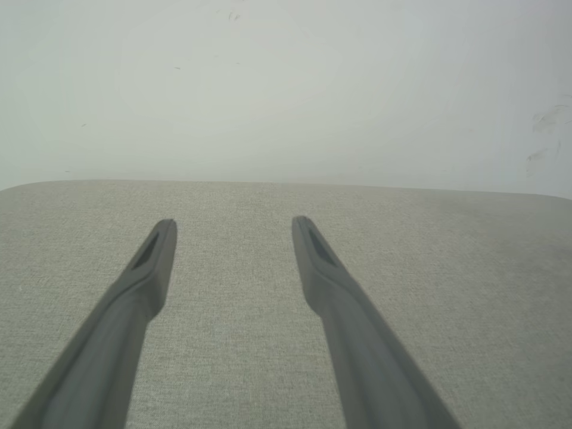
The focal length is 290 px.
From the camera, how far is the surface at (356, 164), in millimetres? 711
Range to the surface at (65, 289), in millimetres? 251
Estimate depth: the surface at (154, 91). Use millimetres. 555
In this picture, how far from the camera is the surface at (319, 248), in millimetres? 91
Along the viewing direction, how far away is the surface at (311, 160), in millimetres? 687
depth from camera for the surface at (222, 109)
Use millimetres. 593
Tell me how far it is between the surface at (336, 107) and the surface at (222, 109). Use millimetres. 242
